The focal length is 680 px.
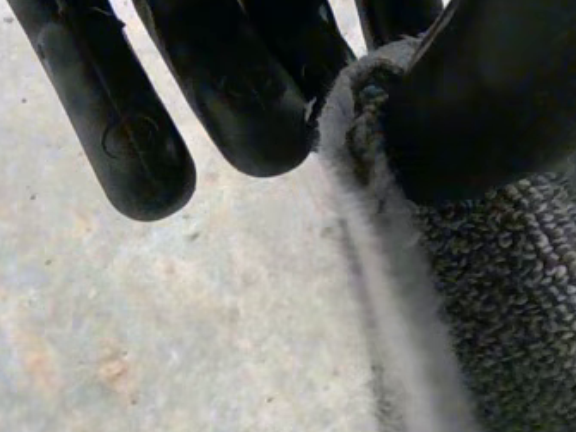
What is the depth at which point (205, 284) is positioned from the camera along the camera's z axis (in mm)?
652

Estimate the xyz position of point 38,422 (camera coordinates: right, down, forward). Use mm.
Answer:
(-212, 177, 600)

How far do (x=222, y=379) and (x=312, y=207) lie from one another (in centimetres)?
18.9

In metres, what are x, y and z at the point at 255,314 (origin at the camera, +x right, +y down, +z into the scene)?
(-0.030, 0.094, 0.656)

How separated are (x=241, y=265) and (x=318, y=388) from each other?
0.140 m

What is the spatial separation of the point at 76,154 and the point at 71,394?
219 millimetres

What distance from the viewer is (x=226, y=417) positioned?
24.88 inches

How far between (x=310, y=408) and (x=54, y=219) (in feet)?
0.972

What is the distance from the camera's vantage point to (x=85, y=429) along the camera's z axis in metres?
0.606

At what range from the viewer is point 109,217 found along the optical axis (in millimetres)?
645

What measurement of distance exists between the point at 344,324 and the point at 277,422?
0.113 meters

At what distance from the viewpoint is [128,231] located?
0.647m

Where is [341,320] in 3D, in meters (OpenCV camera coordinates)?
(0.054, 0.104, 0.672)

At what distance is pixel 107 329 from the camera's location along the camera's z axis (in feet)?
2.056

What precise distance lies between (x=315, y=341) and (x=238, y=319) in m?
0.079

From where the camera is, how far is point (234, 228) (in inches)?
26.31

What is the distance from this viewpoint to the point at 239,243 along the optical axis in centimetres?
66.6

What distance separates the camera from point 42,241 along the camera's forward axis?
630mm
